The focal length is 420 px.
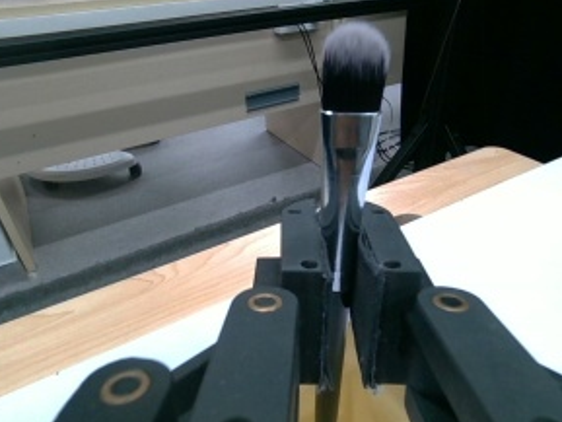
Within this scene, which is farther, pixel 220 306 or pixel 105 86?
pixel 105 86

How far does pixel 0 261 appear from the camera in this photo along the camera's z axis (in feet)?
4.16

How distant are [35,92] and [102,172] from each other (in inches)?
23.68

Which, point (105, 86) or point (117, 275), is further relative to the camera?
point (117, 275)

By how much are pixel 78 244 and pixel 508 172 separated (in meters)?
1.35

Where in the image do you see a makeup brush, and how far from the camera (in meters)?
(351, 125), 0.082 meters

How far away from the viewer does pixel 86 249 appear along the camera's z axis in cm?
142.2

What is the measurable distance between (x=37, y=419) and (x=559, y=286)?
0.39 meters

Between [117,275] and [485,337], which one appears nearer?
[485,337]

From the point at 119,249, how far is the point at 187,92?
1.853ft

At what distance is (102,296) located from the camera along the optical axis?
1.235 ft

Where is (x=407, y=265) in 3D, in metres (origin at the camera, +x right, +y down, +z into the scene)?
(0.023, 0.010, 0.078)

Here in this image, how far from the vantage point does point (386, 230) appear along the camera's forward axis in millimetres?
91

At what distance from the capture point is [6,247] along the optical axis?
1258 mm

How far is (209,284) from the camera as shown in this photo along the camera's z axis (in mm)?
383

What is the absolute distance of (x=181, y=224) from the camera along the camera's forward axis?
152.0cm

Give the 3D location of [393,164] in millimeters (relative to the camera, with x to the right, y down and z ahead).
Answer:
(412, -171, 1535)

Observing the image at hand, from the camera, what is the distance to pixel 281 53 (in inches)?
55.88
